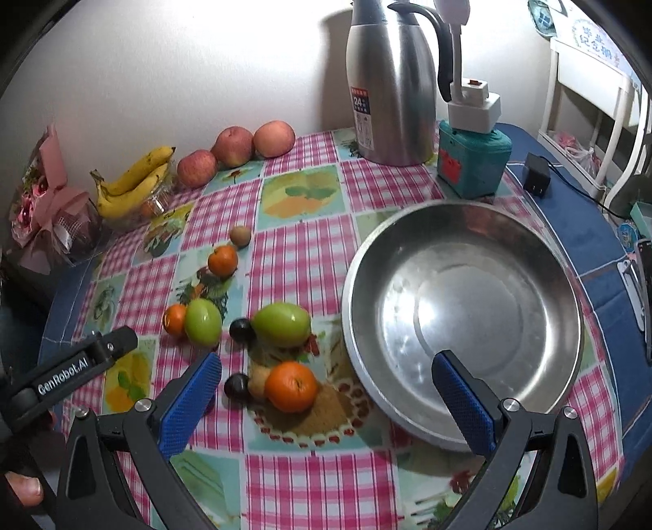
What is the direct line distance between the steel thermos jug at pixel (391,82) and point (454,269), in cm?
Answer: About 23.8 centimeters.
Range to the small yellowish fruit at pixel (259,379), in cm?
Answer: About 18.5 centimeters.
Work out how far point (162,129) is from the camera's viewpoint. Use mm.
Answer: About 360 millimeters.
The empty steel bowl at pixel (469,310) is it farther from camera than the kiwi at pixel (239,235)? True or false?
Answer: False.
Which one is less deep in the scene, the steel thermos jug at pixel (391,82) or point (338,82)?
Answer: The steel thermos jug at pixel (391,82).
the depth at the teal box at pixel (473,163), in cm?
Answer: About 22.3 centimeters.
